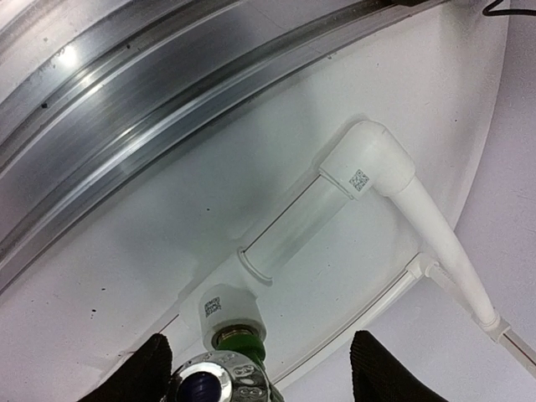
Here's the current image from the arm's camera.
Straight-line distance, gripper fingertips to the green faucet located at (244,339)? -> 5.5 cm.
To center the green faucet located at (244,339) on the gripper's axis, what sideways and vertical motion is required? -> 1.2 cm to the left, then 4.2 cm down.
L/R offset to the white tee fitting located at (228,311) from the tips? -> 2.1 cm to the left.
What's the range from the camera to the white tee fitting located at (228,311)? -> 15.5 cm.
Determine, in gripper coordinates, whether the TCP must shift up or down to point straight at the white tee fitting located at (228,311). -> Down.
